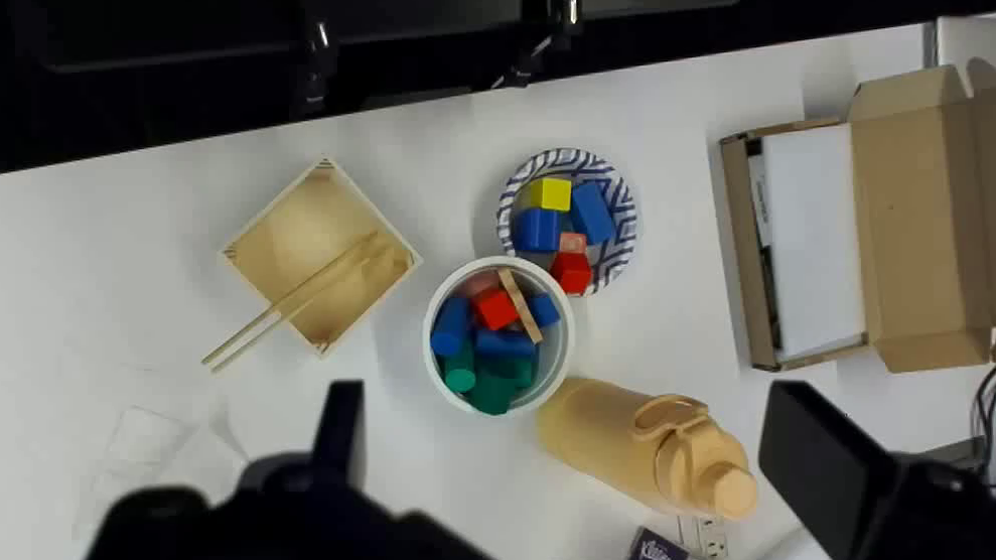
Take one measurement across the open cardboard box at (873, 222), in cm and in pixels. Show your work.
Actual size ≈ 31.3 cm
Edge pixels: (858, 88), (891, 370)
Size in the image = sqrt((891 - 858)^2 + (370 - 88)^2) = 284 px
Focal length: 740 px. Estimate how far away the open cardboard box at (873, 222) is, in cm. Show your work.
Distance from the camera = focal length * actual size / size in the image = 740 * 31.3 / 284 = 81.6 cm
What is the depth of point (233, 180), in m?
0.692
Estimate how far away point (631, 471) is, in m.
0.614
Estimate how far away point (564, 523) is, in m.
0.789
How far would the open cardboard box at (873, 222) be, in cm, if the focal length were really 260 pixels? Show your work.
Distance from the camera = focal length * actual size / size in the image = 260 * 31.3 / 284 = 28.7 cm
